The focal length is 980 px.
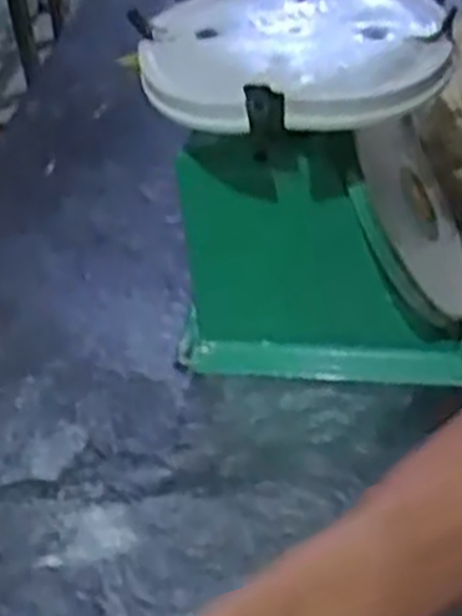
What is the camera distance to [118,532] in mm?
732

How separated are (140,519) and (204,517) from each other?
4.9 cm

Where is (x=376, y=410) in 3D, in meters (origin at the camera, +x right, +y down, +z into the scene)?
(0.120, 0.084, 0.797)

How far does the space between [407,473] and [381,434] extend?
371 mm

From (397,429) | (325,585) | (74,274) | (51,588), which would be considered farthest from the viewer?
(74,274)

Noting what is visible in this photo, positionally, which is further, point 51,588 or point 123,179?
point 123,179

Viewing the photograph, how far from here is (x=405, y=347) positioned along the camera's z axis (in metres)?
0.825

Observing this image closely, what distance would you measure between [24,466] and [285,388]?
22.0cm

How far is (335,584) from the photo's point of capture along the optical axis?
0.377 meters

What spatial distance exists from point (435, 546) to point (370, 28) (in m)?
0.461

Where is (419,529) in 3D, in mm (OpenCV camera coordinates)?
(76, 90, 395)

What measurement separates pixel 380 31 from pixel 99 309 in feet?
1.241

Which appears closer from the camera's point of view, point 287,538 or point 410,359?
point 287,538

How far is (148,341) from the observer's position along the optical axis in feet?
2.932

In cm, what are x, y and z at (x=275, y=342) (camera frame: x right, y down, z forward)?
(3.9, 3.0, 84.1)

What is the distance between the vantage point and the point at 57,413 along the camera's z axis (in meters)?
0.826

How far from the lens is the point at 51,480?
0.774 m

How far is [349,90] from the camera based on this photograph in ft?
2.169

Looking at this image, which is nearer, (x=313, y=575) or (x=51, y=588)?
(x=313, y=575)

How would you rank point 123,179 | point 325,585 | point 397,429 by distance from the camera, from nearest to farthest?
point 325,585, point 397,429, point 123,179

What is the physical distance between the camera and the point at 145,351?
2.892 ft

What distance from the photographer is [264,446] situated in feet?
2.542

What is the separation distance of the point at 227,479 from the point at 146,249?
32.5 cm
